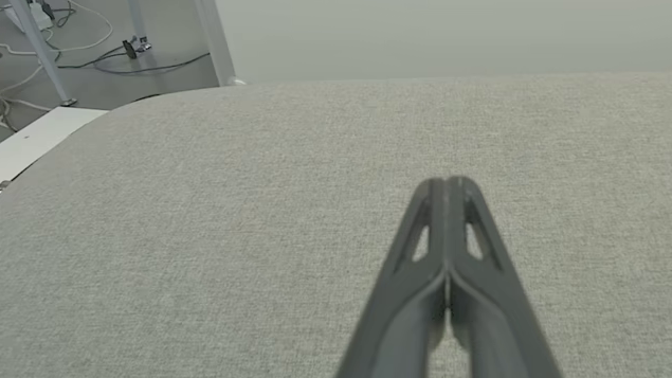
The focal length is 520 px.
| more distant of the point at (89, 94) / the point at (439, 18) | the point at (89, 94) |
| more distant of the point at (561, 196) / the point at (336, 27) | the point at (336, 27) |
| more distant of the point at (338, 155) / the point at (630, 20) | the point at (630, 20) |
